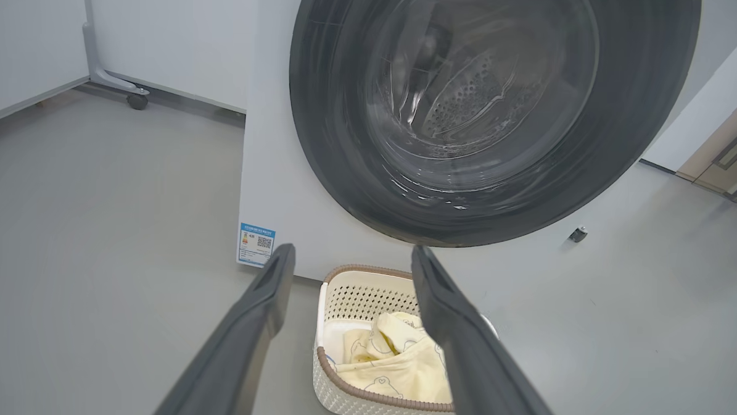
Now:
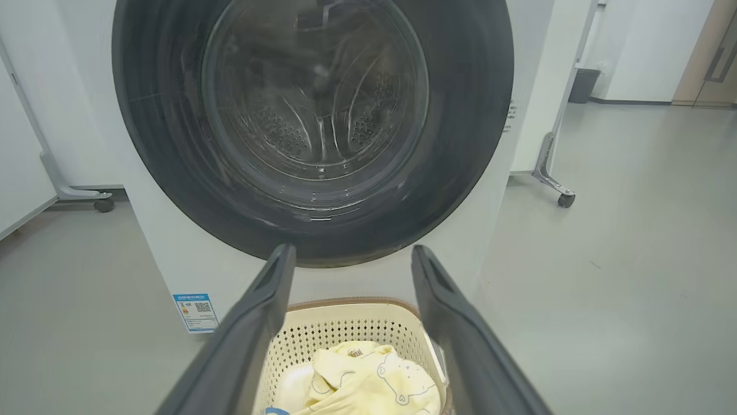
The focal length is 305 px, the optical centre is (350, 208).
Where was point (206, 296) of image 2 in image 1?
[273, 233]
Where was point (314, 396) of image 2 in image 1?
[373, 353]
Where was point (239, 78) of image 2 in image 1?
[411, 36]
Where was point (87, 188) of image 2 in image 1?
[122, 77]
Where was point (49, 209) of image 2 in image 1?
[76, 88]
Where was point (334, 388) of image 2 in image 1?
[396, 351]
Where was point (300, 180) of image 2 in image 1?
[413, 153]
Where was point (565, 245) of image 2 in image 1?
[571, 276]
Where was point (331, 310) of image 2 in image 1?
[389, 279]
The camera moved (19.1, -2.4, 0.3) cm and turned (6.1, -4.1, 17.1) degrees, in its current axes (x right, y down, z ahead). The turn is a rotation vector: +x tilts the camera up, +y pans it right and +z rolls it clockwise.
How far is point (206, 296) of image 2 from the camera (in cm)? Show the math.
Match in image 1: (273, 233)
Lens distortion: small
Without the rotation = (273, 233) rotated by (-6.1, 4.1, -17.1) degrees = (310, 284)
Shift in x = 310 - 206 = 104 px
Pixels from centre = 310 - 350 = -40 px
Depth = (focal length * move right - pixels from centre * move ahead) / shift = (305 * 19.1 - (-40) * 0.3) / 104 = (5825.5 - (-12)) / 104 = 5837.5 / 104 = 56.1 cm
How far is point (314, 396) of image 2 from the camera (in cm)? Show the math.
Match in image 1: (373, 353)
Lens distortion: small
Without the rotation = (373, 353) rotated by (-6.1, 4.1, -17.1) degrees = (447, 379)
Shift in x = 447 - 314 = 133 px
Pixels from centre = 447 - 350 = 97 px
Depth = (focal length * move right - pixels from centre * move ahead) / shift = (305 * 19.1 - 97 * 0.3) / 133 = (5825.5 - 29.1) / 133 = 5796.4 / 133 = 43.6 cm
